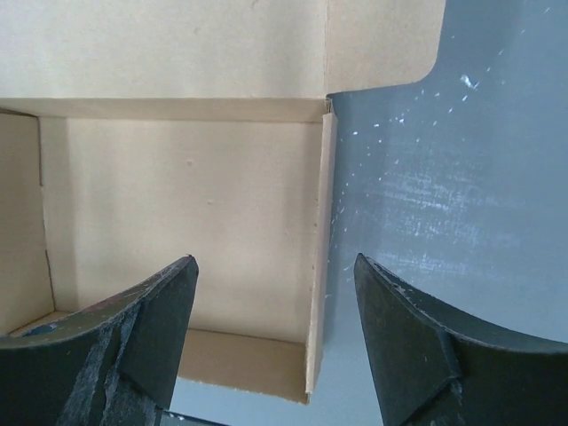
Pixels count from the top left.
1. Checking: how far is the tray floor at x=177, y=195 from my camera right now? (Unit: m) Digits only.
0.285
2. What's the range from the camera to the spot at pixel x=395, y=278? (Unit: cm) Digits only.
11.9
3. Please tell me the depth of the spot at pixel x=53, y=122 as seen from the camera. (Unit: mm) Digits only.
293
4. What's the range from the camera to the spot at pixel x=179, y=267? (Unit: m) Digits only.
0.127
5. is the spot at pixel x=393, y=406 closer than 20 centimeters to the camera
Yep
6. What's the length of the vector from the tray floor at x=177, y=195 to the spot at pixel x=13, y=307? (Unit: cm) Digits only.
16.7
